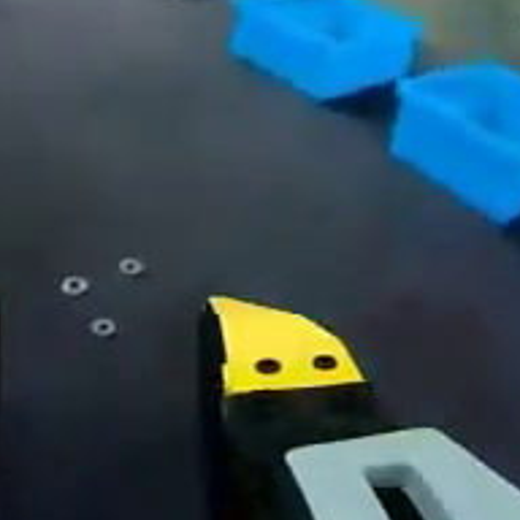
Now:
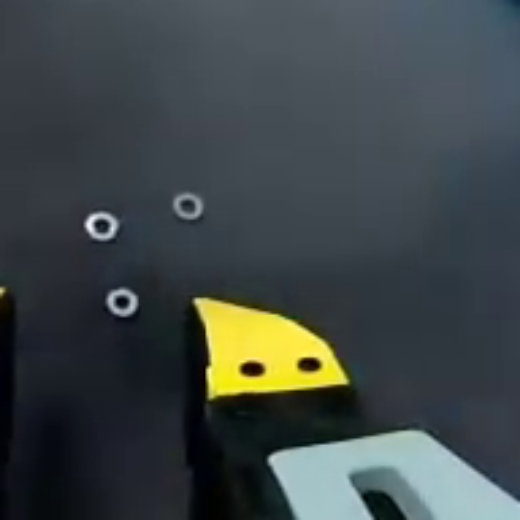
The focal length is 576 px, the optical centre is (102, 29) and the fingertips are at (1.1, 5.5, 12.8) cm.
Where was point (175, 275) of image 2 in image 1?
[135, 311]
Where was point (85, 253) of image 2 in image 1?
[63, 304]
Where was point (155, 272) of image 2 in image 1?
[120, 313]
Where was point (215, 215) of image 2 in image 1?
[156, 270]
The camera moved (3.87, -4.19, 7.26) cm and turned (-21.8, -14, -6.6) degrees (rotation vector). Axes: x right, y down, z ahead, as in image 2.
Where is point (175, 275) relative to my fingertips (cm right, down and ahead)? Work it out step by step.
Same point in image 1: (135, 311)
Lens distortion: noticeable, but triangulation still works here
Corrected for the turn = (135, 311) rotated by (21.8, 14, 6.6) degrees = (252, 87)
Parallax in y = 87 − 275 = -188 px
Pixels from centre = 87 − 29 = 58 px
Depth = (focal length × move down − pixels from centre × move ahead) / parallax = (576 × (-4.19) − 58 × 7.26) / (-188) = (-2413.44 − 421.08) / (-188) = -2834.52 / (-188) = 15.1 cm
Right of the camera ≈ 2.0 cm
Down from the camera ≈ 6.9 cm
From the fingertips = (right, down, depth) − fingertips = (2.0, 6.9, 15.1) − (1.1, 5.5, 12.8) = (0.9, 1.4, 2.3) cm
If I closed now, would that point be between the fingertips? no
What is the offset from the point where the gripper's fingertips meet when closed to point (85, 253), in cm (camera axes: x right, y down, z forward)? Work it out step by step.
Same point in image 1: (63, 304)
Lens distortion: too large to triangulate
Estimated depth ≈ 16.3 cm
Right of the camera ≈ -0.5 cm
Down from the camera ≈ 6.7 cm
From the fingertips = (right, down, depth) − fingertips = (-0.5, 6.7, 16.3) − (1.1, 5.5, 12.8) = (-1.6, 1.2, 3.5) cm
If I closed now, would that point be between the fingertips? no
